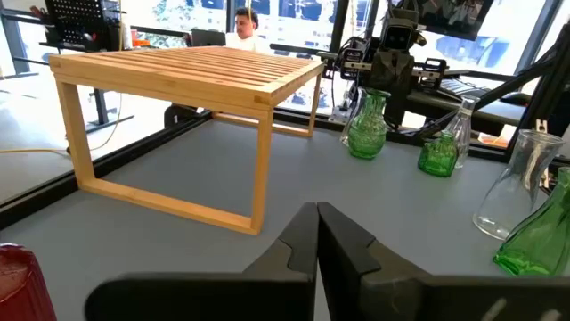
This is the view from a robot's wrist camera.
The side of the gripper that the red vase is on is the left.
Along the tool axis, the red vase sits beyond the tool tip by 0.9 centimeters.
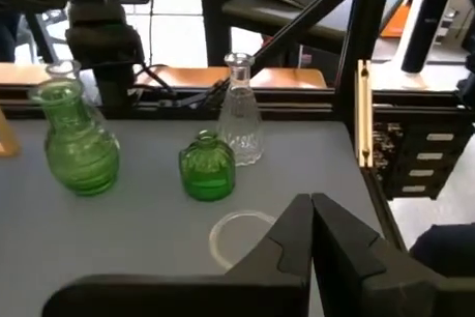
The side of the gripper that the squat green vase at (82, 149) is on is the left.
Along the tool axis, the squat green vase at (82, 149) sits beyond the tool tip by 24.5 centimeters.
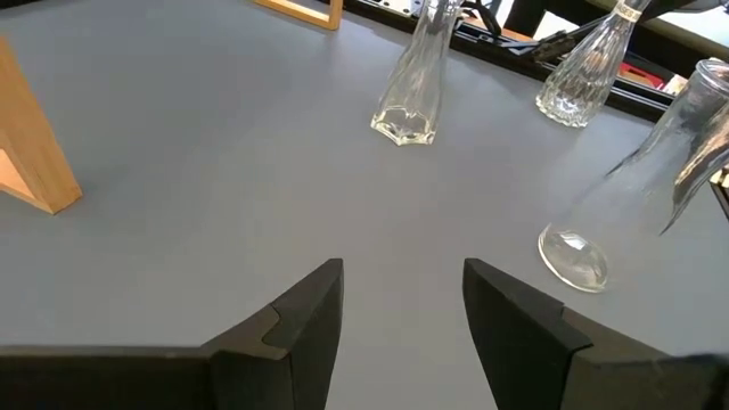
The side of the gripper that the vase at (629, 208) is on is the right.
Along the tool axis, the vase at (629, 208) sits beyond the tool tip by 10.7 centimeters.
